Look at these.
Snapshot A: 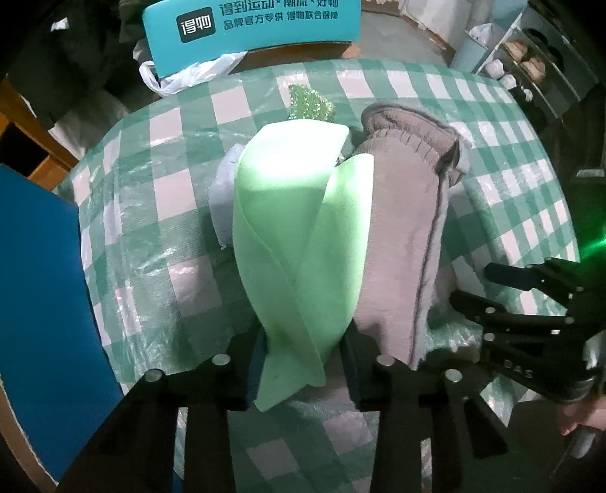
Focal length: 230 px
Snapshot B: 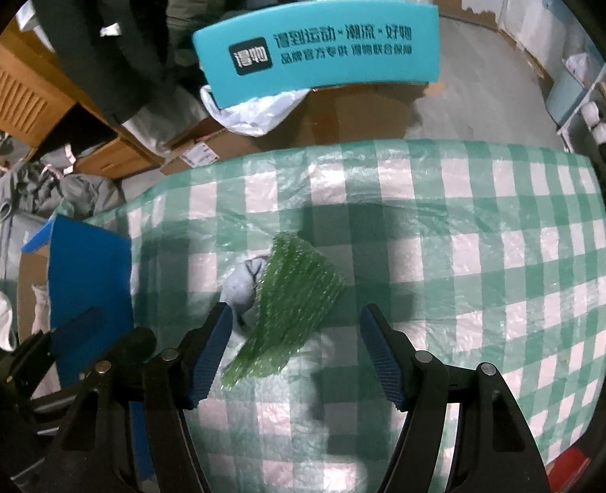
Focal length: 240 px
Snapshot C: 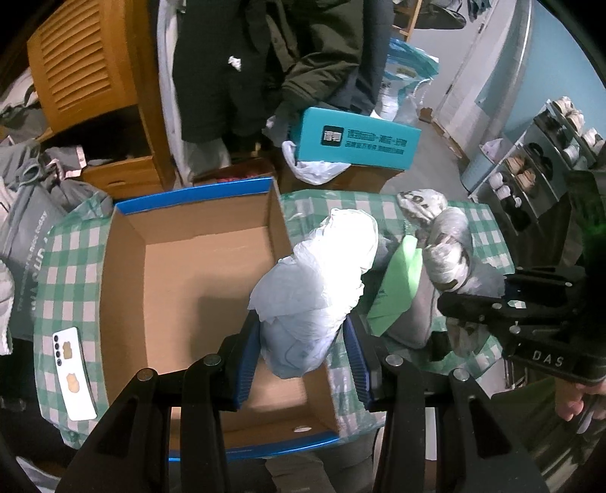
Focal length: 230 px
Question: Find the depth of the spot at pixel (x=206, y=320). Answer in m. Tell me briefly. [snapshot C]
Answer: Approximately 0.296 metres.

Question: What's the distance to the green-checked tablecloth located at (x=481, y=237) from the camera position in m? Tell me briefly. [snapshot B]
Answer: The green-checked tablecloth located at (x=481, y=237) sits about 0.175 metres away.

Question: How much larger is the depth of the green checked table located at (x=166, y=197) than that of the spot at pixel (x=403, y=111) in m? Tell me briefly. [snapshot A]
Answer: Estimated 0.024 metres.

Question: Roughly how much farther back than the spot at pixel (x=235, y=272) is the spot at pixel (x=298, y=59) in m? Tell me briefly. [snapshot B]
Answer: Something like 0.080 metres.

